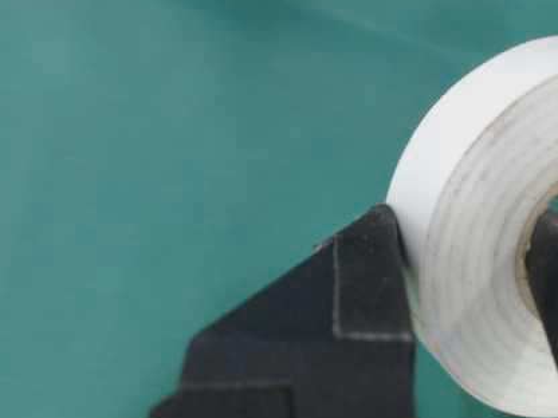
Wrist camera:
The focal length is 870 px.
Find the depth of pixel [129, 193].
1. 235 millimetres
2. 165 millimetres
1
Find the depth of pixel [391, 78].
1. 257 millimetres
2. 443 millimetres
1
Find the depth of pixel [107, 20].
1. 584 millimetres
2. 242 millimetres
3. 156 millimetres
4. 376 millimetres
2
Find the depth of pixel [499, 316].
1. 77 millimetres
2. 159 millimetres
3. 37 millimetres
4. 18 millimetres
2
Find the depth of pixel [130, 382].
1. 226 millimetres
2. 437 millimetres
1
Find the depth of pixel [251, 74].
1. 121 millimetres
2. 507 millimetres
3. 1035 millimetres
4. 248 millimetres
4
